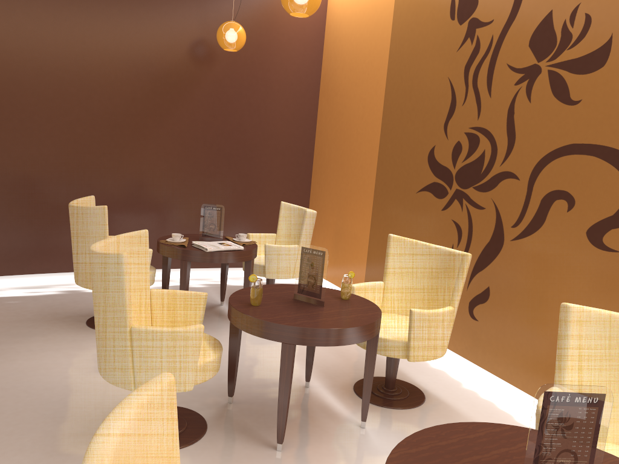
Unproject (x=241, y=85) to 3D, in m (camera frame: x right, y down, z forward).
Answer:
(-0.78, -1.68, 6.13)

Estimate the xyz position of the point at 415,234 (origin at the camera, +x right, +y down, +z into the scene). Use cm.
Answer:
(93, 2, 469)

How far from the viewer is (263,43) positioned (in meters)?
6.16

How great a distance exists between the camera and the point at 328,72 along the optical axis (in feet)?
20.8

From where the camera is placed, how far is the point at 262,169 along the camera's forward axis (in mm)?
6401

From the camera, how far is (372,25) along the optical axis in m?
5.44

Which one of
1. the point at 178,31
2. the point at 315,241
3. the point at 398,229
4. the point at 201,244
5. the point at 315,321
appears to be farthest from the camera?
the point at 315,241

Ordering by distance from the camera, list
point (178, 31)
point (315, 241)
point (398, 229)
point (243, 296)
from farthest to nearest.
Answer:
point (315, 241), point (178, 31), point (398, 229), point (243, 296)

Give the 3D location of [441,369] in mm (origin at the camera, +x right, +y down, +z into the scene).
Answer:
(1006, 1047, 4081)

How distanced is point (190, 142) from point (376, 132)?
2.10 m

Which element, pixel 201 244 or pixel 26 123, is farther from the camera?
pixel 26 123

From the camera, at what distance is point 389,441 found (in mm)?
2957

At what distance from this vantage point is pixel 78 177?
5.44 meters

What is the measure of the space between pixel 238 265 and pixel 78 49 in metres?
2.87

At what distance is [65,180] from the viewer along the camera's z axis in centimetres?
537

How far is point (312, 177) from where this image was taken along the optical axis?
6.67 meters

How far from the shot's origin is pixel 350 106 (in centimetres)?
582

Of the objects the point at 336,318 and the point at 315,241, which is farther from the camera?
the point at 315,241

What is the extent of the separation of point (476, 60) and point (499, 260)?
1522 millimetres

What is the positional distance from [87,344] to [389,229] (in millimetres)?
2774

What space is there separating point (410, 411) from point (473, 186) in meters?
1.72

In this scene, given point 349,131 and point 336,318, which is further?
point 349,131

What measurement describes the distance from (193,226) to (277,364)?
8.87 ft
